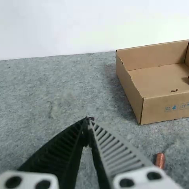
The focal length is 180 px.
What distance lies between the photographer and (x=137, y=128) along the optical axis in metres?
0.250

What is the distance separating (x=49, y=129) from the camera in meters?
0.264

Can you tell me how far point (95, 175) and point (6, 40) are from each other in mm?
382

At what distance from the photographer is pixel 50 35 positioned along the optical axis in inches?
16.70

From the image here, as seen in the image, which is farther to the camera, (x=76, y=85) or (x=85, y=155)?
(x=76, y=85)

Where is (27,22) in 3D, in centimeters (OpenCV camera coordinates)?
(-15.0, -16.4, 40.6)

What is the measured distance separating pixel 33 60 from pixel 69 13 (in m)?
0.141

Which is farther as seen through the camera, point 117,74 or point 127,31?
point 127,31

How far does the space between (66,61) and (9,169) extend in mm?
268

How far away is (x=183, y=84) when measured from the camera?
316 millimetres

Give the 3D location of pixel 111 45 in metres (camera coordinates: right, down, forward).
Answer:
(0.042, -0.121, 0.439)

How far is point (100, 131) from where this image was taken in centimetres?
11.6

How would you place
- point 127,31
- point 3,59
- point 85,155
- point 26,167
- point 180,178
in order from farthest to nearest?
1. point 3,59
2. point 127,31
3. point 85,155
4. point 180,178
5. point 26,167

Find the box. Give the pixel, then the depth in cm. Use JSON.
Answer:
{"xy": [151, 106], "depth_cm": 23.1}

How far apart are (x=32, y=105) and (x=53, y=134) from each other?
0.267ft

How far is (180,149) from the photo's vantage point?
0.719 feet

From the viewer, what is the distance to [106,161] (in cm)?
8.7

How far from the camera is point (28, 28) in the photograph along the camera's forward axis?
41.4cm
